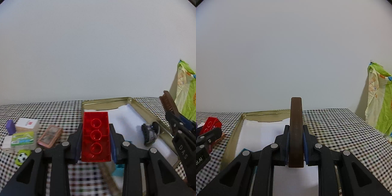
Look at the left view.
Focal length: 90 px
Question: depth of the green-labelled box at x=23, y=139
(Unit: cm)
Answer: 15.0 centimetres.

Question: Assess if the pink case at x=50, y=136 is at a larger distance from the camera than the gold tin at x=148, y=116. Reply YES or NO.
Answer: NO.

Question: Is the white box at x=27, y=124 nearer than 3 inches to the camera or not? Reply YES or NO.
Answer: NO.

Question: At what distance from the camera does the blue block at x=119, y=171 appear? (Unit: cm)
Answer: 10.9 centimetres.

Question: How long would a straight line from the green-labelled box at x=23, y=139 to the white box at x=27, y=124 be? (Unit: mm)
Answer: 60 millimetres.

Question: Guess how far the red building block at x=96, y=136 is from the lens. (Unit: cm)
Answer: 10.1 centimetres.

